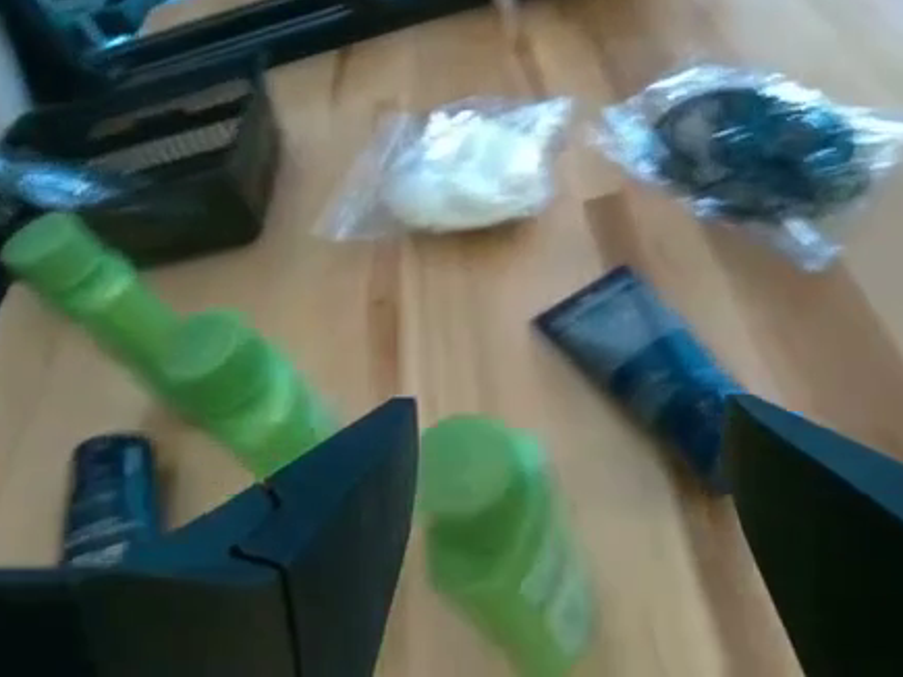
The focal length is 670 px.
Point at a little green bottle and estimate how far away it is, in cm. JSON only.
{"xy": [77, 273], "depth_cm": 21.2}
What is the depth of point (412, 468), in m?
0.098
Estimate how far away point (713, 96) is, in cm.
31.9
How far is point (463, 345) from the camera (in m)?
0.268
